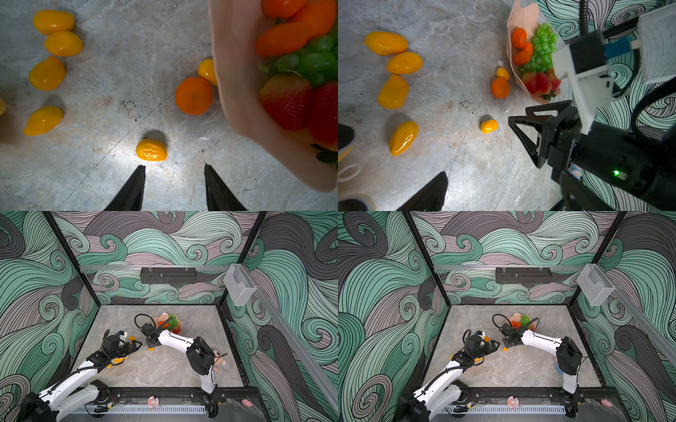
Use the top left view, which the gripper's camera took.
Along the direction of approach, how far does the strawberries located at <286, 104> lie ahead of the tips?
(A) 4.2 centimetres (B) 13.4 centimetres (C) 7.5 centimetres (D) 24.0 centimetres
A
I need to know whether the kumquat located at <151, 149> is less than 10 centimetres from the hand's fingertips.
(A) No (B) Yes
B
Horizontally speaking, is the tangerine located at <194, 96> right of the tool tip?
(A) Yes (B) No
A
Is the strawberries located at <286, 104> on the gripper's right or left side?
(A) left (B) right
B
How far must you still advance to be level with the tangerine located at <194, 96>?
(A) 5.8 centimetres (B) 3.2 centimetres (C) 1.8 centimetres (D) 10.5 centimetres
A
